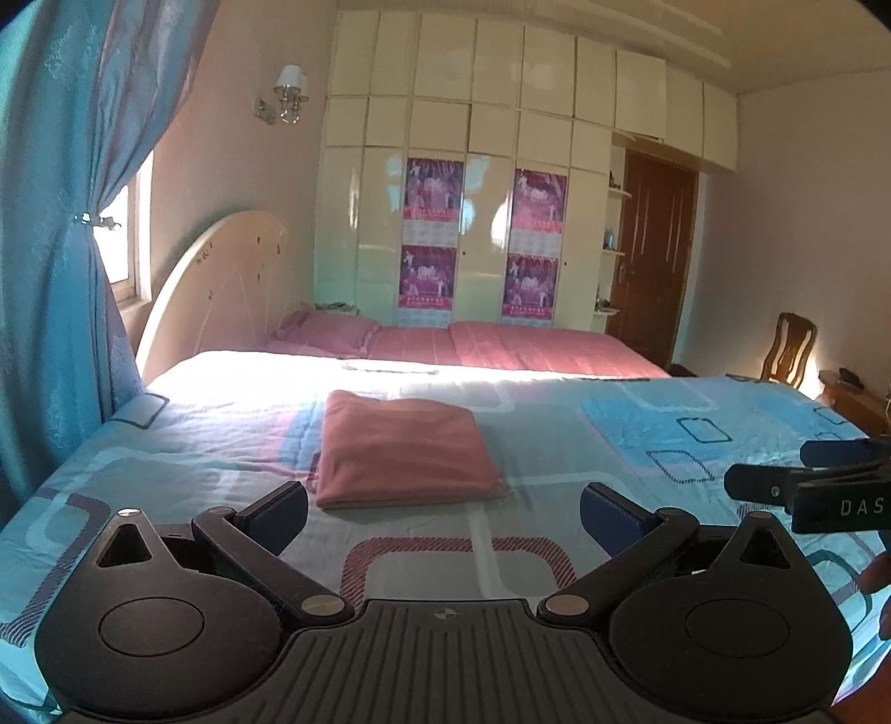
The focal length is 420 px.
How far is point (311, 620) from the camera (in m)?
0.061
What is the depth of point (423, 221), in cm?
272.9
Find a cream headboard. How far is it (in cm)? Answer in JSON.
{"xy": [218, 278], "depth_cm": 124.7}
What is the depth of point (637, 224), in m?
3.165
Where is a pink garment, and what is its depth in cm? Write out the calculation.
Pixel: (403, 451)
Opposite edges: (320, 450), (484, 443)
Size in pixels = √((484 − 320)² + (450 − 443)²) = 164 px
Physical size ≈ 21.2 cm
Depth = focal length × physical size ÷ size in pixels = 420 × 21.2 ÷ 164 = 54.3 cm
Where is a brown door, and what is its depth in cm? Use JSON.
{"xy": [651, 257], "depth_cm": 331.4}
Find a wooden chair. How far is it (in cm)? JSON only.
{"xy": [790, 346], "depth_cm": 232.2}
